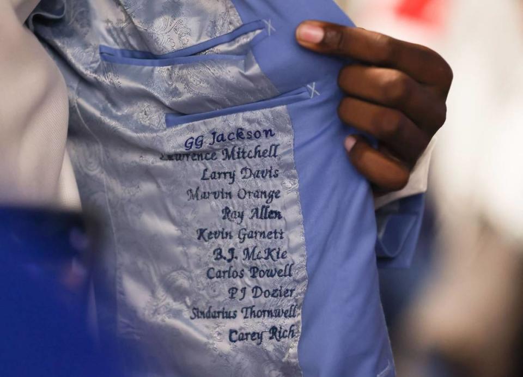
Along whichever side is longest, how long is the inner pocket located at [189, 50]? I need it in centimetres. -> 12.5 cm.
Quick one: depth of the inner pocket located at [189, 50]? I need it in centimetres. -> 65.6 cm.
